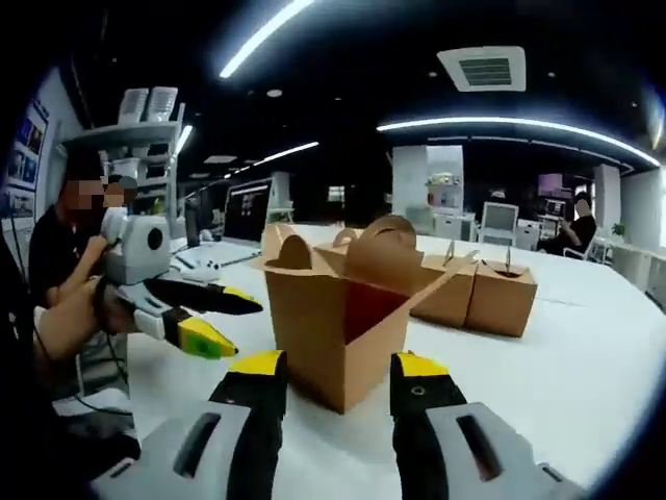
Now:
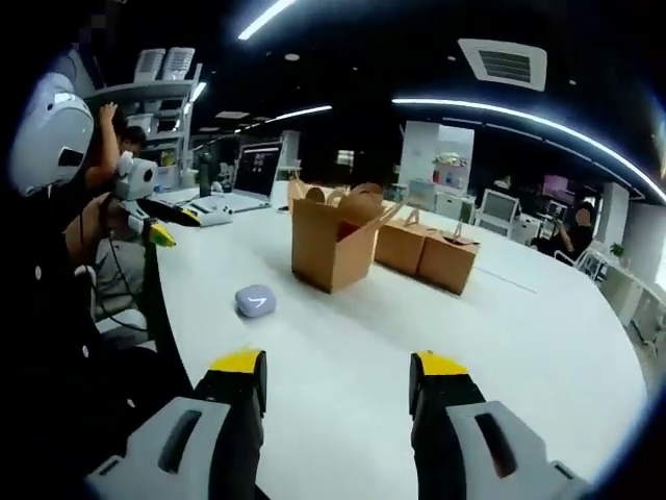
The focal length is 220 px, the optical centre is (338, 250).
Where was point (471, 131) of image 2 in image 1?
[459, 147]
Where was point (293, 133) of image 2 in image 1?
[283, 174]
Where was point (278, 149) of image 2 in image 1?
[266, 188]
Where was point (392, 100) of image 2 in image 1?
[377, 128]
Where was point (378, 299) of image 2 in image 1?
hidden
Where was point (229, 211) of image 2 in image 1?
[215, 266]
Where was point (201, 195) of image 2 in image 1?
[189, 245]
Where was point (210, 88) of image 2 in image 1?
[197, 131]
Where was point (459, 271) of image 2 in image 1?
[519, 310]
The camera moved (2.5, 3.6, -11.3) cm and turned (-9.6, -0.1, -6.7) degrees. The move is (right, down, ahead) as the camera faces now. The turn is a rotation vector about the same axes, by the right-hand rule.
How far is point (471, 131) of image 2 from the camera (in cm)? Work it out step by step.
In image 1: (459, 147)
Lens distortion: too large to triangulate
Depth ≈ 310.4 cm
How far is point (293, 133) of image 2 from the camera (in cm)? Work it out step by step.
In image 1: (283, 174)
Lens distortion: too large to triangulate
Depth ≈ 510.0 cm
